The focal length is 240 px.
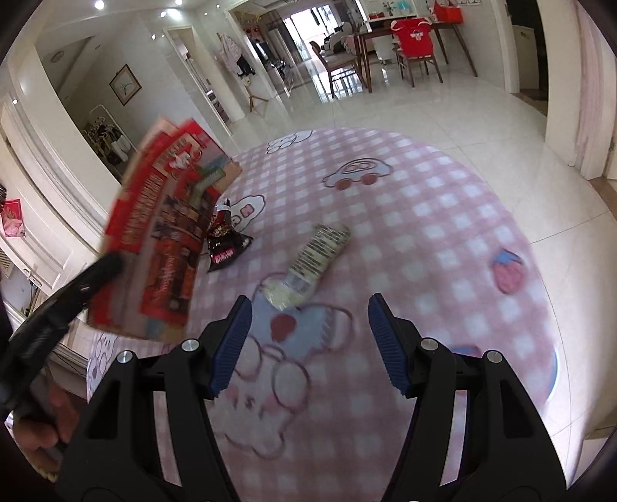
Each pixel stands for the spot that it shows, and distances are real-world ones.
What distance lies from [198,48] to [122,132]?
1723 mm

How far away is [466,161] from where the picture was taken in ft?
3.56

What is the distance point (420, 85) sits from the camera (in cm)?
197.2

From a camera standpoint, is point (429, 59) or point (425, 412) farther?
point (429, 59)

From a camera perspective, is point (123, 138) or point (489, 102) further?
point (123, 138)

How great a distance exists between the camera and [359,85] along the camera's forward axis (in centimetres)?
249.4

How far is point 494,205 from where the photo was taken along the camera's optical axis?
0.12 meters

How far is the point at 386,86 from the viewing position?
7.324 ft

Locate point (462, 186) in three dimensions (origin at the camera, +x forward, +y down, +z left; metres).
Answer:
(0.142, -0.037, -0.109)

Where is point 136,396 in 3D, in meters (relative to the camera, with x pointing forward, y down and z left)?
(0.046, 0.048, 0.053)

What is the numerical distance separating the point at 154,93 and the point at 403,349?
3.42 meters

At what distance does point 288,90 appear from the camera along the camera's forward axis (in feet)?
12.27

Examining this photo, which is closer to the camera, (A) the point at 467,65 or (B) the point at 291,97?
(A) the point at 467,65

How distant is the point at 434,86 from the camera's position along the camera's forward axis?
186.0cm

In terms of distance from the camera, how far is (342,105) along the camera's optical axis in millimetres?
2233

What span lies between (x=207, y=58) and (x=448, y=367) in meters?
4.22

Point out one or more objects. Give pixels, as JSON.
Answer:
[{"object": "black snack packet", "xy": [226, 246]}, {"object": "light blue bin", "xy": [553, 371]}, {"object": "crumpled pale wrapper", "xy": [309, 266]}]

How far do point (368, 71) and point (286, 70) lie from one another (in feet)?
9.51
